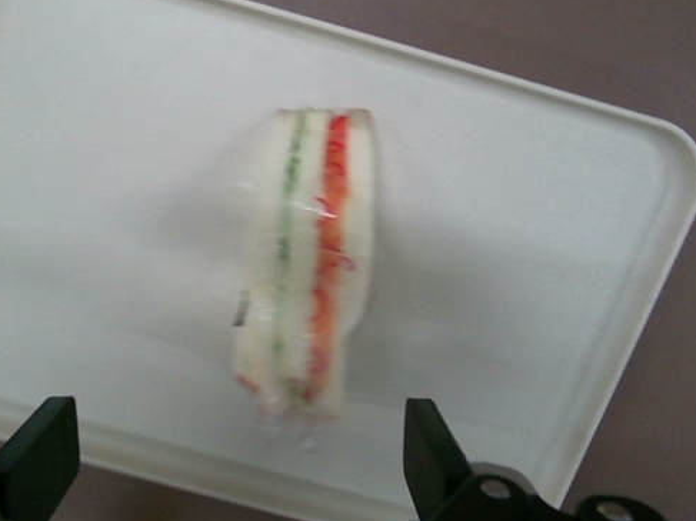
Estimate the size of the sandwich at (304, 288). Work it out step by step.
True span ≈ 14.8 cm
Opposite edges: (289, 411), (328, 111)
Span in pixels = √((328 − 289)² + (411 − 111)²) = 303 px
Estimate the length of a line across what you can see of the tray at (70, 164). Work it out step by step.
True span ≈ 27.2 cm
Opposite edges: (209, 494), (341, 29)
Span in pixels = √((341 − 209)² + (494 − 29)²) = 483 px
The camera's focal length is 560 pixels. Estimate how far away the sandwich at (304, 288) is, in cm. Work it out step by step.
Distance = focal length × true span ÷ span in pixels = 560 × 14.8 ÷ 303 = 27.4 cm
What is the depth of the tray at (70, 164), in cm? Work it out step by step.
Distance = focal length × true span ÷ span in pixels = 560 × 27.2 ÷ 483 = 31.5 cm
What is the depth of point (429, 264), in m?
0.292
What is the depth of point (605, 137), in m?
0.274
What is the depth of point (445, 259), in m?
0.291
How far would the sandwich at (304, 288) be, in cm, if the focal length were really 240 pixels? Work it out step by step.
Distance = focal length × true span ÷ span in pixels = 240 × 14.8 ÷ 303 = 11.7 cm
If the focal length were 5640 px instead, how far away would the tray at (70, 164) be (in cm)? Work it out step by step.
Distance = focal length × true span ÷ span in pixels = 5640 × 27.2 ÷ 483 = 317.6 cm
